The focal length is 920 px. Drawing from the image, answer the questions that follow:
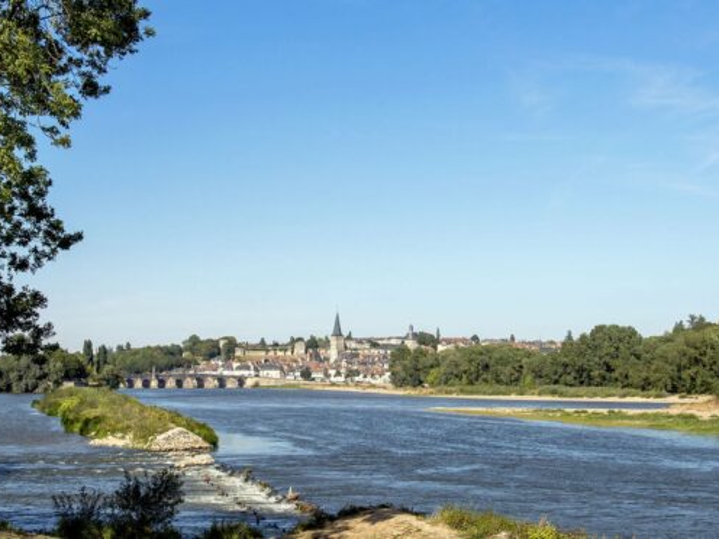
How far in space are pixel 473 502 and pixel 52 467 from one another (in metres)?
23.1

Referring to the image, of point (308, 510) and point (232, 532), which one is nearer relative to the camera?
point (232, 532)

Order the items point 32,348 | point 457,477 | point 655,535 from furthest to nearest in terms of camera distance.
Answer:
point 457,477
point 655,535
point 32,348

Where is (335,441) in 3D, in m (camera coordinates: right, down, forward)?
(-1.92, 13.56, 72.39)

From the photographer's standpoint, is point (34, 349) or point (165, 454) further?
point (165, 454)

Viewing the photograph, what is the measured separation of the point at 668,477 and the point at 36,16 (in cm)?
4229

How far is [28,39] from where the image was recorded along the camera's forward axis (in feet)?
60.3

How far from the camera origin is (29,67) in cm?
1820

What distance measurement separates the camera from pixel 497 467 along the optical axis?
54.1 metres

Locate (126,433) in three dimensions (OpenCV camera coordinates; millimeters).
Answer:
(-16754, 11864, 64937)

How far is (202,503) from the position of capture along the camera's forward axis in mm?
35282

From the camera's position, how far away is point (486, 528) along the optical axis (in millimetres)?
24814

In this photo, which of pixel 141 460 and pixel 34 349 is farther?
pixel 141 460

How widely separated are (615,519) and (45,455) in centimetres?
3452

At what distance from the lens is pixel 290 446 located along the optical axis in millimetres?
65376

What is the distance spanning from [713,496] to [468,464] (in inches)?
592

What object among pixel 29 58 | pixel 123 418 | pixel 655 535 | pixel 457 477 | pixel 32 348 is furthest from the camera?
pixel 123 418

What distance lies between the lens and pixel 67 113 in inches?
737

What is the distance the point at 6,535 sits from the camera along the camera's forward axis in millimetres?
20591

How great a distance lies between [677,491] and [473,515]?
22.1m

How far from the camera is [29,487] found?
130 feet

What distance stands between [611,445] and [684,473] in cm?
1843

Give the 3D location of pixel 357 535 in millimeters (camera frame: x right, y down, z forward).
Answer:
(-72, 7263, 25089)
